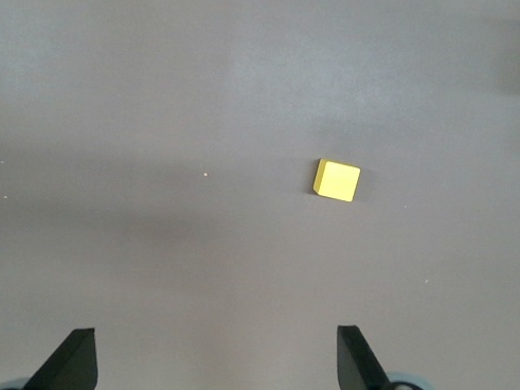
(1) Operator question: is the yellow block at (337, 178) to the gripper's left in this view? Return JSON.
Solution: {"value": false}
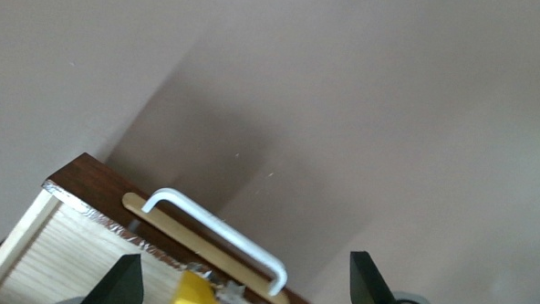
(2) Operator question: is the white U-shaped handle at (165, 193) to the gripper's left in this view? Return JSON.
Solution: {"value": true}
